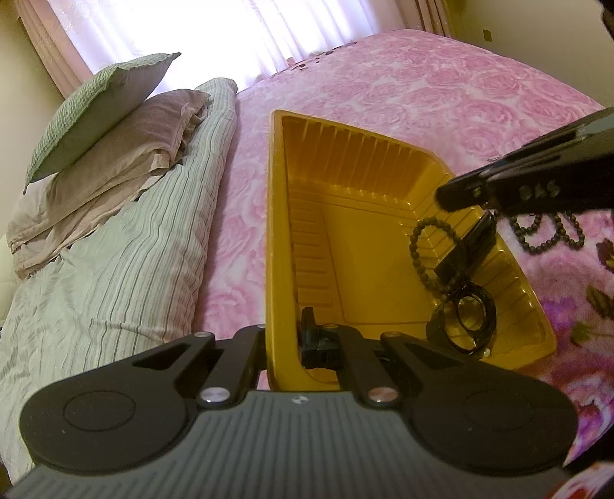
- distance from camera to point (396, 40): 33.6 inches
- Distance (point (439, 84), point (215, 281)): 23.9 inches
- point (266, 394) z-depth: 2.4 inches
